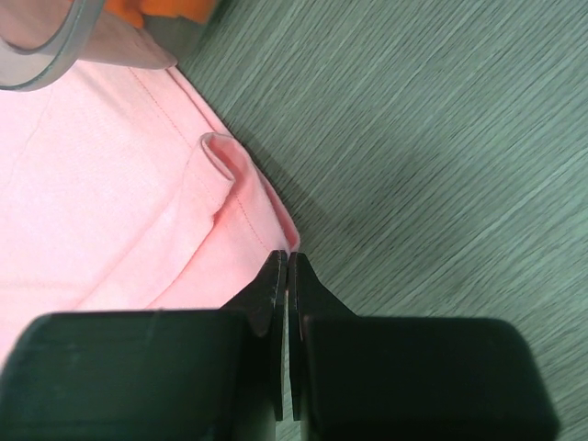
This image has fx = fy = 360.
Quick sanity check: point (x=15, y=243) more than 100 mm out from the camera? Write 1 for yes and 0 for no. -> 1
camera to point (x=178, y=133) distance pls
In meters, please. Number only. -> 0.207
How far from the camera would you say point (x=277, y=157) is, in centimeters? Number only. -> 18.6
